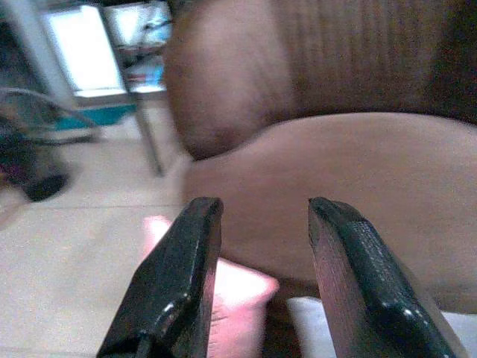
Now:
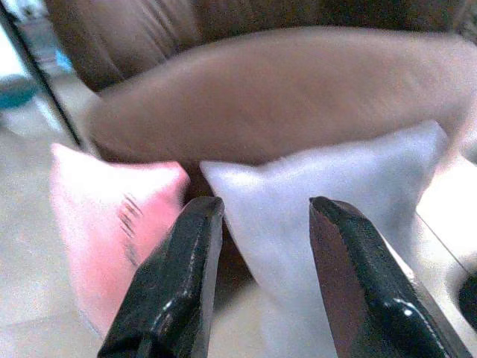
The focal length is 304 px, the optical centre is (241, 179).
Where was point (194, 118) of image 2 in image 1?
[291, 229]
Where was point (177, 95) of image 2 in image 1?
[275, 195]
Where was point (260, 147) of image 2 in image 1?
hidden
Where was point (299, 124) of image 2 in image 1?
hidden
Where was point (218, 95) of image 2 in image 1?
hidden
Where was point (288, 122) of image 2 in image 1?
hidden
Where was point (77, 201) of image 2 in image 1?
hidden
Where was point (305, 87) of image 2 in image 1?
[412, 222]
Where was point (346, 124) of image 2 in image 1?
[456, 280]
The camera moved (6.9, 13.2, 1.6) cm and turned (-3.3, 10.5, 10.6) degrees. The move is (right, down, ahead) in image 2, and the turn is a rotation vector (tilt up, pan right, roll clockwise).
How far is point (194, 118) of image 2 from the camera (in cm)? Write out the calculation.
Match in image 1: (291, 229)
Lens distortion: small
With the camera's turn undone = (291, 229) rotated by (3.3, -10.5, -10.6) degrees = (242, 206)
Disparity in y = 206 − 118 = 88 px
Pixels from centre = 206 − 179 = 27 px
Depth = (focal length × move down − pixels from centre × move ahead) / disparity = (304 × 13.2 − 27 × 1.6) / 88 = (4012.8 − 43.2) / 88 = 3969.6 / 88 = 45.1 cm
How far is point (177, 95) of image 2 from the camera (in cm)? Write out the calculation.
Match in image 1: (275, 195)
Lens distortion: small
With the camera's turn undone = (275, 195) rotated by (3.3, -10.5, -10.6) degrees = (220, 176)
Disparity in y = 176 − 95 = 81 px
Pixels from centre = 176 − 179 = -3 px
Depth = (focal length × move down − pixels from centre × move ahead) / disparity = (304 × 13.2 − (-3) × 1.6) / 81 = (4012.8 − (-4.8)) / 81 = 4017.6 / 81 = 49.6 cm
